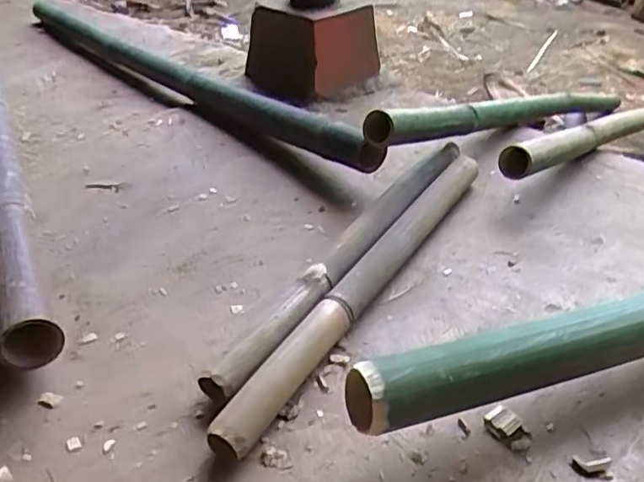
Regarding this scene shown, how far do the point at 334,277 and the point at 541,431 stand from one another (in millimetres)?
282

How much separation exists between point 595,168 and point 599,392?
450mm

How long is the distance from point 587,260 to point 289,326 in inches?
16.25

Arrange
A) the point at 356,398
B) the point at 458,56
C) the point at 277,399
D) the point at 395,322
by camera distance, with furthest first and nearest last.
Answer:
1. the point at 458,56
2. the point at 395,322
3. the point at 277,399
4. the point at 356,398

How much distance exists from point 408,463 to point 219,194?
50.6 cm

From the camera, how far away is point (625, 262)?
2.657 feet

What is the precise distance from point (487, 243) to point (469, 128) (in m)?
0.19

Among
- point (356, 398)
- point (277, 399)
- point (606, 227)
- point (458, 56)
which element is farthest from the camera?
point (458, 56)

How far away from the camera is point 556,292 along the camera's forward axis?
0.77m

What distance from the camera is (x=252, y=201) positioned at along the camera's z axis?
913 mm

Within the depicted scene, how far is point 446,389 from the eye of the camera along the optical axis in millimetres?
546

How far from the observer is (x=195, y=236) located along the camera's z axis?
0.88m

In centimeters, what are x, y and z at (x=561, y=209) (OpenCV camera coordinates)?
(34.9, -4.6, 89.3)

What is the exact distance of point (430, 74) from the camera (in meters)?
1.50

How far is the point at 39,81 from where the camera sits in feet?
5.49

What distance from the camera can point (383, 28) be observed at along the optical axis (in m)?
1.63

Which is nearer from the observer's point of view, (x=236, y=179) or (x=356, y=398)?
(x=356, y=398)

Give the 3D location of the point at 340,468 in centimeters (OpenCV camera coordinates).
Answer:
(1.8, 22.1, 59.5)

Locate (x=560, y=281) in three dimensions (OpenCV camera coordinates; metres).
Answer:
(0.304, 0.051, 0.780)

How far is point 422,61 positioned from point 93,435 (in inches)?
48.56

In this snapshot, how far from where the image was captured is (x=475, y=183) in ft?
3.04

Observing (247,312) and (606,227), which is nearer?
(247,312)

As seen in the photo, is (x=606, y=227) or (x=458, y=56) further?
(x=458, y=56)
